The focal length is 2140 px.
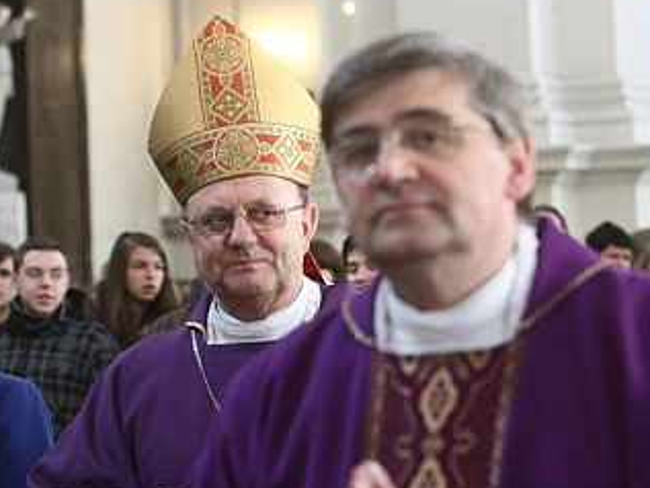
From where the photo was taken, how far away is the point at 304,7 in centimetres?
1476

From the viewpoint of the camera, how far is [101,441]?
3880 millimetres

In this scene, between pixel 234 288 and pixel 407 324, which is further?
pixel 234 288

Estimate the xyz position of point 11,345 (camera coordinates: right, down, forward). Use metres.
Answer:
(-1.03, 0.33, 6.99)

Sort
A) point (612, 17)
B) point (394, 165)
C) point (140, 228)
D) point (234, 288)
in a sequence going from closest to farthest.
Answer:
point (394, 165)
point (234, 288)
point (612, 17)
point (140, 228)

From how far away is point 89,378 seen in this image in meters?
6.81

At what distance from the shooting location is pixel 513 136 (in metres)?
2.68

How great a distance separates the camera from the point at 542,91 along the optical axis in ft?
35.9

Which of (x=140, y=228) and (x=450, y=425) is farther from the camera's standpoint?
(x=140, y=228)

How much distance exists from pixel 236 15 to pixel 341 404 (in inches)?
498

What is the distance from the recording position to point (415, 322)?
8.90 ft

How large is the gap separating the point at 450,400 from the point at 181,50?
13144 mm

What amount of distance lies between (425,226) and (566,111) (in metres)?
8.64

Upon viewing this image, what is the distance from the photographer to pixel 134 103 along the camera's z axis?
1526 cm

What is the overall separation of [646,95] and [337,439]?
28.9 feet

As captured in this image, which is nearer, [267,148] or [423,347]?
[423,347]

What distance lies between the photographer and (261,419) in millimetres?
2871

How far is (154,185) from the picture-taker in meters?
15.4

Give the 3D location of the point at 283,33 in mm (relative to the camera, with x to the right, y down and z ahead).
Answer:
(-285, -1453, 14895)

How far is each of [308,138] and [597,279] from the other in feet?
5.07

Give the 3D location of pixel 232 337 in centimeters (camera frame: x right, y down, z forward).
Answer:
(-17, 17, 394)

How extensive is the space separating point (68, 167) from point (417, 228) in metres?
12.3

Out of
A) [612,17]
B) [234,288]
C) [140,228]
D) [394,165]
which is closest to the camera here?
[394,165]
